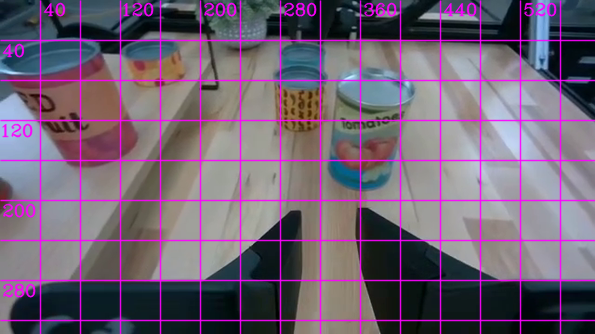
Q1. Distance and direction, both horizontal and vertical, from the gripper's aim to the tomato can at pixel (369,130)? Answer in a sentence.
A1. Adjust 48 millimetres to the right and 1 millimetre up.

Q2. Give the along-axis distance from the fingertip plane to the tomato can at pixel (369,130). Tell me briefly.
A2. 154 millimetres more.

